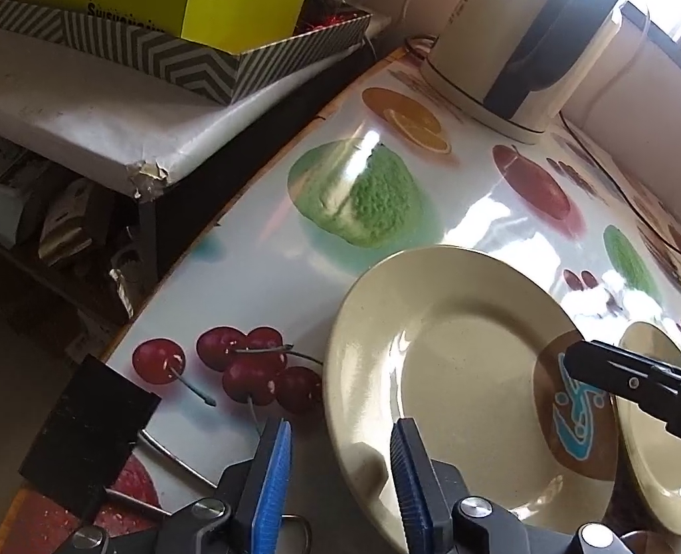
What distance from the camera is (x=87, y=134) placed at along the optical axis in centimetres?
18.5

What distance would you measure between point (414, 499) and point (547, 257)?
0.22 metres

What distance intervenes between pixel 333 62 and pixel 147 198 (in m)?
0.25

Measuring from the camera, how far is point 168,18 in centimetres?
20.3

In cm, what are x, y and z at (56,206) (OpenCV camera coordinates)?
(-34.6, -9.8, 41.0)

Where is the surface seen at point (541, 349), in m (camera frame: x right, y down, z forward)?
(0.098, 0.033, 0.180)

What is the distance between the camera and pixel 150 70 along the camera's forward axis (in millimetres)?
231

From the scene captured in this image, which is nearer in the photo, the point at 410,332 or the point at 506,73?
the point at 410,332

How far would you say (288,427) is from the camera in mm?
110

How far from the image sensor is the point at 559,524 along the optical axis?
0.13 metres

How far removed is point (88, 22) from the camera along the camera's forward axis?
0.21 meters

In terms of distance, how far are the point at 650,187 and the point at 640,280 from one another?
35.8 centimetres

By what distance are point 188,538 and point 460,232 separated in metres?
0.21

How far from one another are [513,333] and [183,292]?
148mm

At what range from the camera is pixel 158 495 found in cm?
10.4

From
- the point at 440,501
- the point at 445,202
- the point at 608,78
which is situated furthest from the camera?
the point at 608,78

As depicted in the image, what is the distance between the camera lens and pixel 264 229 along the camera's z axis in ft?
0.59

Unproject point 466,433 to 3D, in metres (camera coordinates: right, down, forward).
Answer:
(0.050, 0.061, 0.146)

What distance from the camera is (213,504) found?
0.07 meters

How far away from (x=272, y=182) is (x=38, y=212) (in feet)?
1.31

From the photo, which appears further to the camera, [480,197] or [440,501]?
[480,197]

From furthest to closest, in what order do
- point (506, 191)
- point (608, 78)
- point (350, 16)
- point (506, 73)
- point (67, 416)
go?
point (608, 78) > point (350, 16) > point (506, 73) > point (506, 191) > point (67, 416)

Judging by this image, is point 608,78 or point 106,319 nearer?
point 106,319
